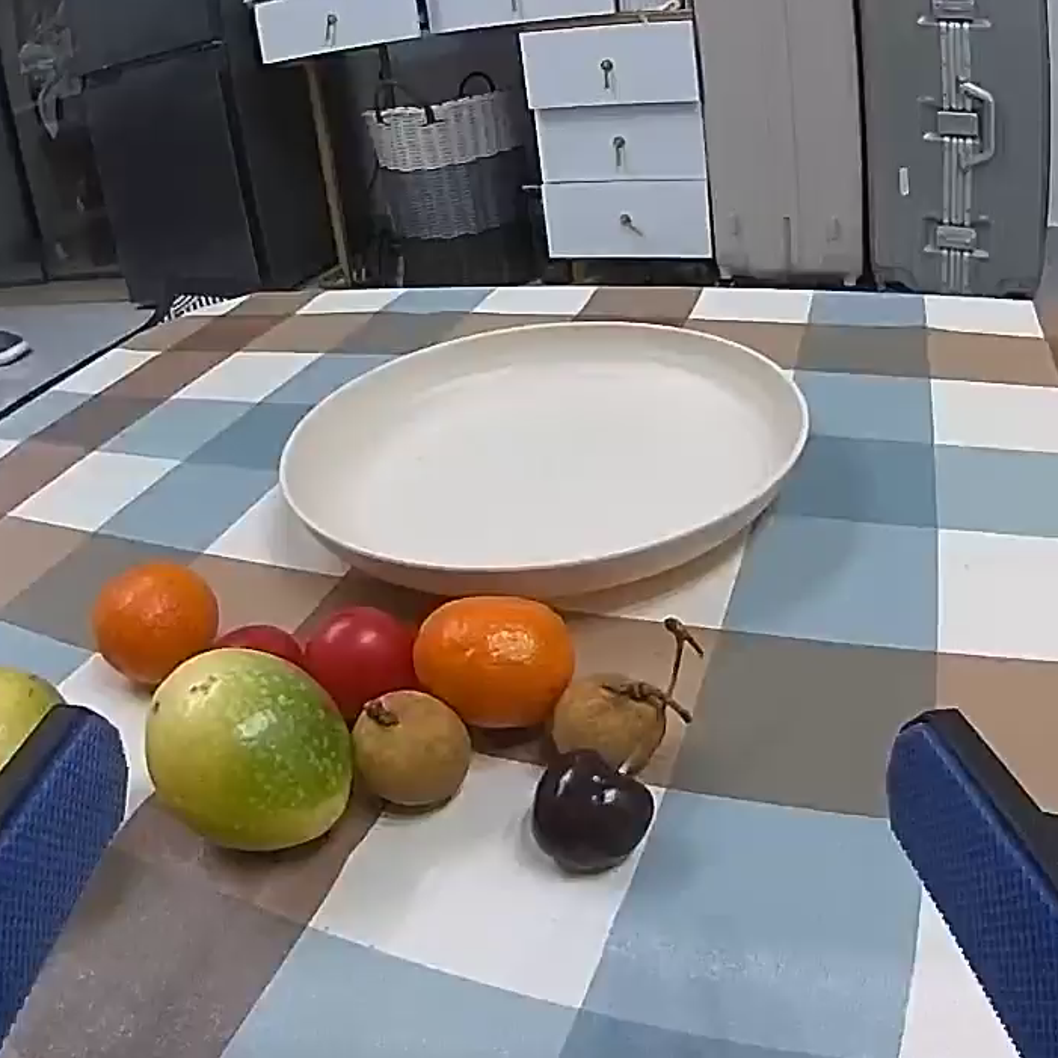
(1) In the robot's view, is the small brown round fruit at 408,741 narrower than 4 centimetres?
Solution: yes
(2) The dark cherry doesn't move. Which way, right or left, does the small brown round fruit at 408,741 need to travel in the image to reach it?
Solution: right
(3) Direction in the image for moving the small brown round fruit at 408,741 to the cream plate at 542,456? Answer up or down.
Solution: up
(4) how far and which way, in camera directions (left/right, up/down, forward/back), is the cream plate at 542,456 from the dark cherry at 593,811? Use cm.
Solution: left by 0.5, up by 7.8, forward by 18.0
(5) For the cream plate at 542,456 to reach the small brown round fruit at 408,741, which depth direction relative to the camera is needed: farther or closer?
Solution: closer
